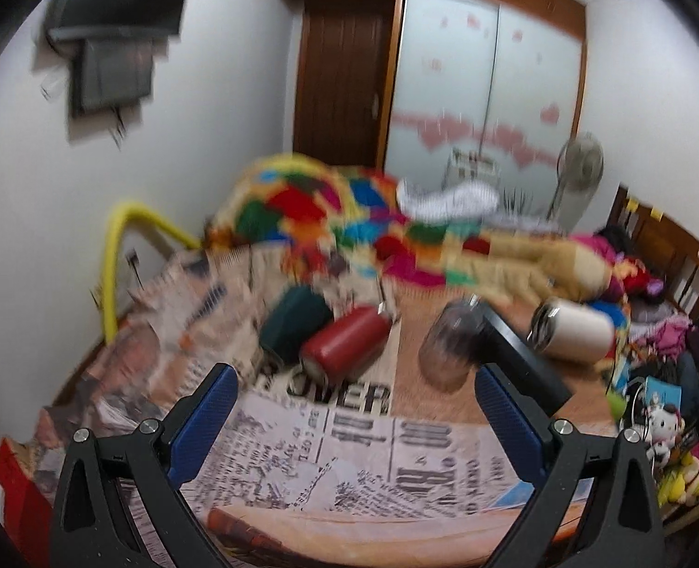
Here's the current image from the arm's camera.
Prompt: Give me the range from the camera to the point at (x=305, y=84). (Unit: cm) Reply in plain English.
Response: Along the camera's viewing axis, the point at (x=305, y=84) is 227.7 centimetres out.

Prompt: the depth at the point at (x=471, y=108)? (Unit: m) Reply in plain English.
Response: The distance from the camera to the point at (x=471, y=108) is 1.689 metres.

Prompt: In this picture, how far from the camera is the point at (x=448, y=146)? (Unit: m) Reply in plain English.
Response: In this image, the depth of the point at (x=448, y=146) is roughly 1.894 metres.

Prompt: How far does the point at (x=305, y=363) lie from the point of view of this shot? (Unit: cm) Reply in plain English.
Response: The point at (x=305, y=363) is at a depth of 31.4 centimetres.

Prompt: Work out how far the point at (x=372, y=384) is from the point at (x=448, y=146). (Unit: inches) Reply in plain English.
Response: The straight-line distance between the point at (x=372, y=384) and the point at (x=448, y=146) is 81.9 inches.

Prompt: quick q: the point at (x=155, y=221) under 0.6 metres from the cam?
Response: Nope

